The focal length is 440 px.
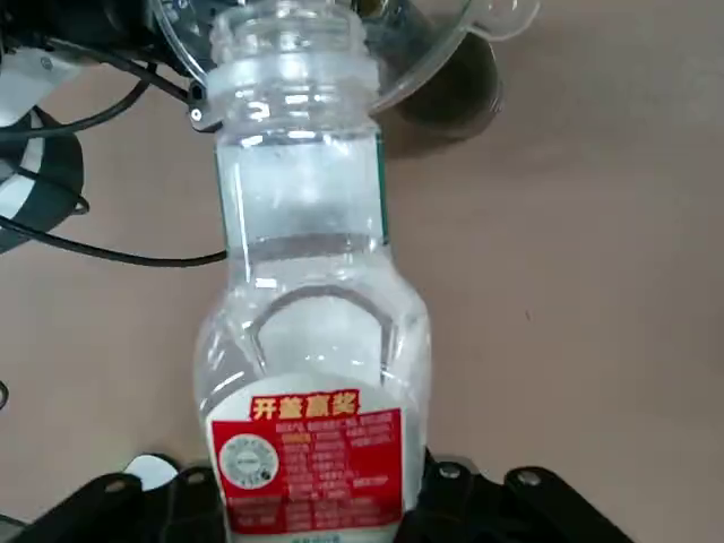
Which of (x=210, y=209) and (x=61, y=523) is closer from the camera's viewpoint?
(x=61, y=523)

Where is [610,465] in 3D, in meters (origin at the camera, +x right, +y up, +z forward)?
(0.284, -0.221, 0.500)

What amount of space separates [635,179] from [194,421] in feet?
2.256

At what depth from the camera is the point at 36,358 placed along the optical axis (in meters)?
0.793

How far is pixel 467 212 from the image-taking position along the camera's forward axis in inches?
19.14

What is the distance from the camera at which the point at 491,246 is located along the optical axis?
486 mm

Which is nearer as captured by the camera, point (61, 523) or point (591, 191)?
point (61, 523)

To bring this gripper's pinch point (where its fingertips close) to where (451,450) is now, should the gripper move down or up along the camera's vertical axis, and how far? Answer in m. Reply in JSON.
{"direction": "down", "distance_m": 0.173}

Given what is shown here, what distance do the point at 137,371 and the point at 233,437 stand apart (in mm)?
725

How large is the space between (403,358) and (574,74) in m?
0.435

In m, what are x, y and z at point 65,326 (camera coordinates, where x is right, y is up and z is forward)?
(-0.513, -0.091, 0.746)

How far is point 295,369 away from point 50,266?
0.810 metres

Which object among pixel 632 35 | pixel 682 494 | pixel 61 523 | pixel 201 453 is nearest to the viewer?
pixel 61 523

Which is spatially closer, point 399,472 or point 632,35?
point 399,472

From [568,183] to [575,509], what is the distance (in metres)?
0.421

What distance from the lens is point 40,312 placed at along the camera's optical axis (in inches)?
29.88

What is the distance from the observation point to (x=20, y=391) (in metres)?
0.834

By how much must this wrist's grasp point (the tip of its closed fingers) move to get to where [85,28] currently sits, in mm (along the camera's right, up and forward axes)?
(-125, 172, 54)

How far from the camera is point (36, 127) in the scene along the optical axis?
0.802 feet

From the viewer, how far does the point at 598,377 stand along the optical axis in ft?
1.579

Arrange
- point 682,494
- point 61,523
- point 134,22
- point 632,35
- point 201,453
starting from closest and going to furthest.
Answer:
point 61,523 < point 134,22 < point 632,35 < point 682,494 < point 201,453

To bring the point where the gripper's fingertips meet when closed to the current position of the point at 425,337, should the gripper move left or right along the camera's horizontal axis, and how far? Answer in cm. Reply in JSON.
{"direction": "right", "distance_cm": 2.4}

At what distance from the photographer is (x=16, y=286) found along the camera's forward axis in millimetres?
762

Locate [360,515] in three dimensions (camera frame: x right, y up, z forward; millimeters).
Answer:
(-1, -52, 94)

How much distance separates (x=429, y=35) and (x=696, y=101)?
13.09 inches

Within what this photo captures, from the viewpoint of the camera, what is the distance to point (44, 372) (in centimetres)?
79.6

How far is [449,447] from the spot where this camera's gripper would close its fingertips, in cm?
45.6
